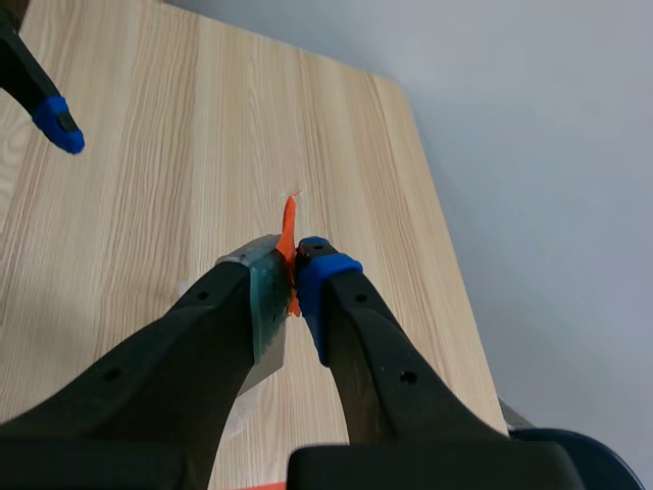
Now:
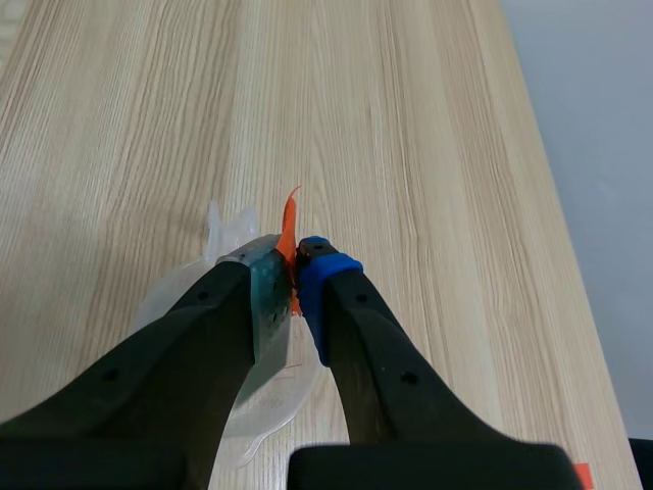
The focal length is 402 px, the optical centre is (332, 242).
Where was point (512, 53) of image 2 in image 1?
[413, 127]
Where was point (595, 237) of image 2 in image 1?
[500, 263]
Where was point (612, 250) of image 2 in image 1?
[515, 273]
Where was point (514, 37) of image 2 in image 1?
[416, 110]
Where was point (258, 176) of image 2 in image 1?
[213, 251]
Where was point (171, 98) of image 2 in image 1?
[143, 196]
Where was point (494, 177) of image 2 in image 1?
[399, 232]
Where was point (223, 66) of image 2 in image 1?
[181, 166]
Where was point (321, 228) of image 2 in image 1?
hidden
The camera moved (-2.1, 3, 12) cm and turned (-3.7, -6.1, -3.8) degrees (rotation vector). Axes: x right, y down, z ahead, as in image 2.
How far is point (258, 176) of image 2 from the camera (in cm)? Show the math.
In image 1: (213, 251)
Lens distortion: small
Corrected for the turn = (213, 251) rotated by (3.7, 6.1, 3.8) degrees = (259, 219)
Shift in y = 219 - 176 = 43 px
Pixels from centre = 219 - 242 = -23 px
Depth = (focal length · move down - pixels from centre · move ahead) / shift = (402 · 3 - (-23) · 12) / 43 = (1206 - (-276)) / 43 = 1482 / 43 = 34.5 cm
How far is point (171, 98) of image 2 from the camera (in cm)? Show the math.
In image 1: (143, 196)
Lens distortion: small
Corrected for the turn = (143, 196) rotated by (3.7, 6.1, 3.8) degrees = (195, 161)
Shift in y = 161 - 98 = 63 px
Pixels from centre = 161 - 242 = -81 px
Depth = (focal length · move down - pixels from centre · move ahead) / shift = (402 · 3 - (-81) · 12) / 63 = (1206 - (-972)) / 63 = 2178 / 63 = 34.6 cm
